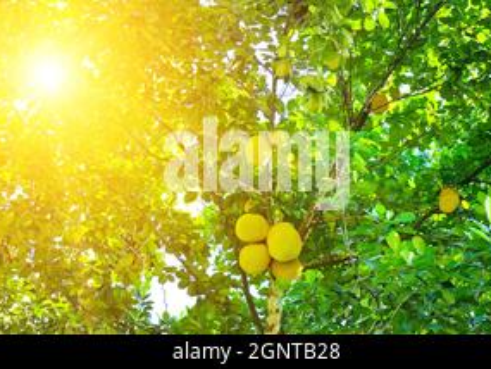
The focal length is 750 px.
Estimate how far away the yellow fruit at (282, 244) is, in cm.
375.2
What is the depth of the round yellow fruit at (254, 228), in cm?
382.2
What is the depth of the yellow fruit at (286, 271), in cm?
388.3
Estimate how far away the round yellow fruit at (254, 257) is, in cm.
388.7
